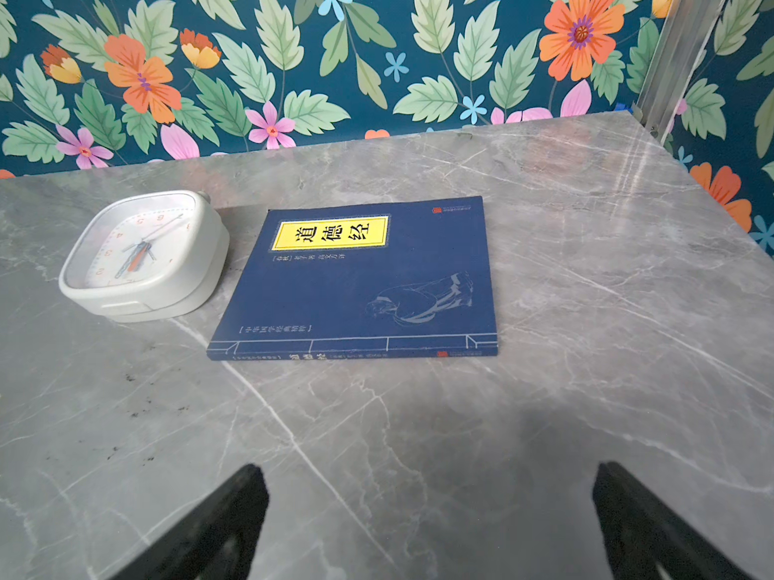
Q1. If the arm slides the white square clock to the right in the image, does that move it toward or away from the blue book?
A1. Toward

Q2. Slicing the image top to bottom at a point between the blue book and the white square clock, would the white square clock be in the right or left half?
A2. Left

